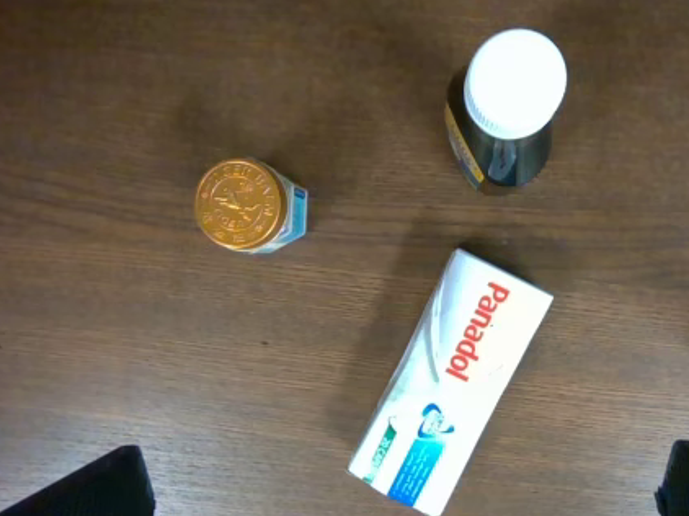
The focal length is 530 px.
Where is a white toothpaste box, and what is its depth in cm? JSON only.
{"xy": [487, 307], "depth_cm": 24.6}
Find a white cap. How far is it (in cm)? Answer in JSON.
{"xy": [516, 71], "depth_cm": 16.1}
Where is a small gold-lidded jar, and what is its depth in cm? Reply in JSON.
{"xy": [252, 204], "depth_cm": 22.7}
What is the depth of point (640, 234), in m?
0.268
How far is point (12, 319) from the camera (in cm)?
29.1
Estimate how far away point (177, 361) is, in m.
0.287
